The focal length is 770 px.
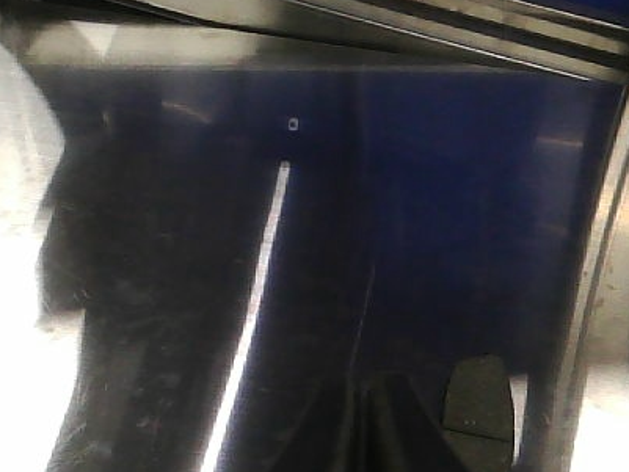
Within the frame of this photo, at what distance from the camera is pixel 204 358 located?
401 millimetres

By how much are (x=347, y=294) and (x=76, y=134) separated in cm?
24.2

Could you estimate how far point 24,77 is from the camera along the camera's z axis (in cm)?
61.1

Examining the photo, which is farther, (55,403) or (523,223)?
(523,223)

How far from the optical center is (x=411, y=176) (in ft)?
1.70

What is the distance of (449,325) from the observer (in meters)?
0.41

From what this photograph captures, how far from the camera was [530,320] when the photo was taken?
1.366 ft

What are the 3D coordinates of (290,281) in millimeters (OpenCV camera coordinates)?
(-13, 26, 442)

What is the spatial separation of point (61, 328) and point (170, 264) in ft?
0.23

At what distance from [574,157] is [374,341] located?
8.78 inches

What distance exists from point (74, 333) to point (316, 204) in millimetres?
165

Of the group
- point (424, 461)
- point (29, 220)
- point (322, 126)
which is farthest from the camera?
point (322, 126)

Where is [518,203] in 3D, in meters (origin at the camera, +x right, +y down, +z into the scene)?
(0.132, -0.021, 0.493)

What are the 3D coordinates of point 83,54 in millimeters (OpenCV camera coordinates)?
(-184, -146, 637)

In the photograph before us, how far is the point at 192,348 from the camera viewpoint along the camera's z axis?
1.329ft

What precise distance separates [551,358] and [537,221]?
0.11 meters

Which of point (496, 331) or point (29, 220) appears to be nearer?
point (496, 331)

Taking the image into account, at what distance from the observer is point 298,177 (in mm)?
516

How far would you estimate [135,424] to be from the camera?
1.219 feet

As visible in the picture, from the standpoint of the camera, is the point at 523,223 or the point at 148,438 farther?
the point at 523,223

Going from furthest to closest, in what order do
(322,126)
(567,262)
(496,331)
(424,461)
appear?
(322,126), (567,262), (496,331), (424,461)

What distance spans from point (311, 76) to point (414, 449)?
54.4cm

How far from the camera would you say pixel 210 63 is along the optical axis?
0.63m
